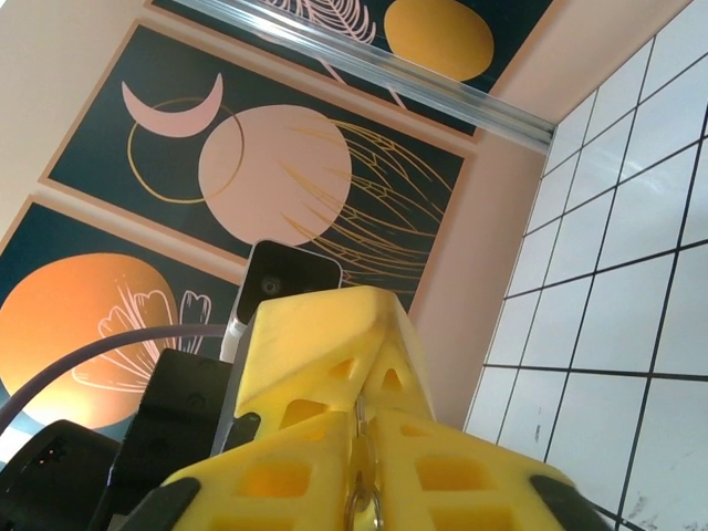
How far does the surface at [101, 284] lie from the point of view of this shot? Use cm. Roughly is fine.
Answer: 65
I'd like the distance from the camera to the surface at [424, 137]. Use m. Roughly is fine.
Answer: 0.76
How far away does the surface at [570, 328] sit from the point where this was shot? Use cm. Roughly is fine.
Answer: 43
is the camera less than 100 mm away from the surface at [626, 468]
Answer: No.
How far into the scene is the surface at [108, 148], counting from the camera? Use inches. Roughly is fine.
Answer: 27
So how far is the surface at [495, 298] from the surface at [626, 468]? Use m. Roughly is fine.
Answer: 0.38
